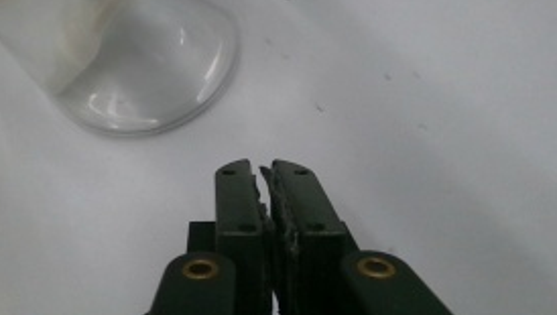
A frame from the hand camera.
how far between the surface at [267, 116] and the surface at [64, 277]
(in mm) 86mm
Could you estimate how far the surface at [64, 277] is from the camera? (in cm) Approximately 13.3cm.
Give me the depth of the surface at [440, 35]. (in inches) Close to 6.7in.
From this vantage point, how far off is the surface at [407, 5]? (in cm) The depth is 17.8cm.
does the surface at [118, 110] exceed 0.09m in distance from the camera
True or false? True.
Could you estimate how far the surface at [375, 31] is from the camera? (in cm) 17.3cm.
